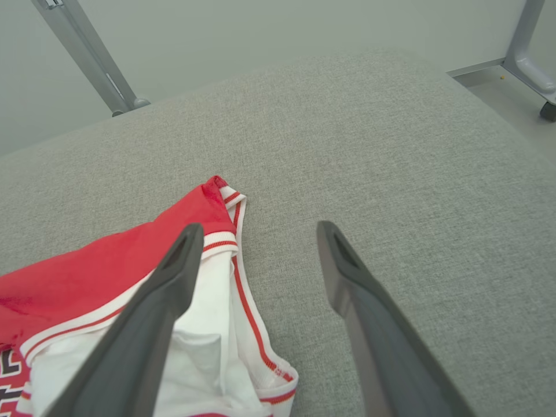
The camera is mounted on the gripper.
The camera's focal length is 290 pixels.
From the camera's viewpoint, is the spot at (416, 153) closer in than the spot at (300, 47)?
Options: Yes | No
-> Yes
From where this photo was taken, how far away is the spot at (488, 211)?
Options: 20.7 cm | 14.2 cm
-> 20.7 cm
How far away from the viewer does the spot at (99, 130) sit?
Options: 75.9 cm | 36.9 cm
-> 36.9 cm
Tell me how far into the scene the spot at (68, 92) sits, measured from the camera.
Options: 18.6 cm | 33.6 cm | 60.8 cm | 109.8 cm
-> 60.8 cm
